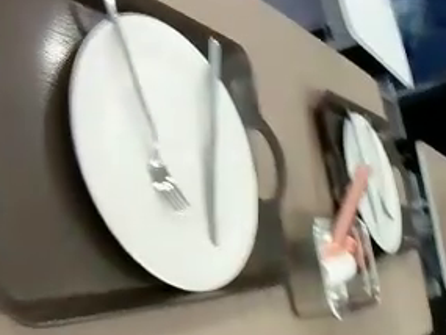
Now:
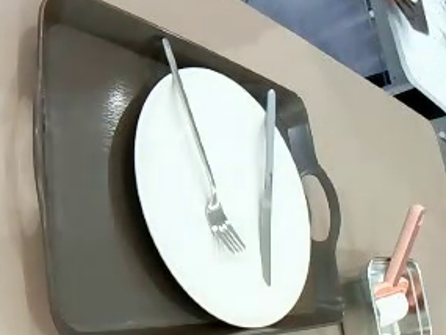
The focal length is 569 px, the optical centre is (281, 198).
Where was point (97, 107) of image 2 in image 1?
[32, 56]
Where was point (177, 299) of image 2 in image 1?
[120, 263]
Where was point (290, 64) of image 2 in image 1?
[232, 15]
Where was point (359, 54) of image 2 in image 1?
[300, 7]
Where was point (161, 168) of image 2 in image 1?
[101, 122]
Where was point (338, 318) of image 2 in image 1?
[285, 278]
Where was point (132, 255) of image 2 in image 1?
[71, 217]
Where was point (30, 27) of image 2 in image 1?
out of view
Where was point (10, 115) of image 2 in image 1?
out of view
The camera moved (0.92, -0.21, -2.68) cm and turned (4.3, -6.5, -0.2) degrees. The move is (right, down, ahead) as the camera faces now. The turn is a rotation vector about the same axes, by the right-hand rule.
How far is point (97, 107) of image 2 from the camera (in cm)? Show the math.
In image 1: (32, 56)
Lens distortion: too large to triangulate
Estimated depth ≈ 44.8 cm
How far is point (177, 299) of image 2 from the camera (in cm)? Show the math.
In image 1: (120, 263)
Lens distortion: too large to triangulate
Estimated depth ≈ 46.5 cm
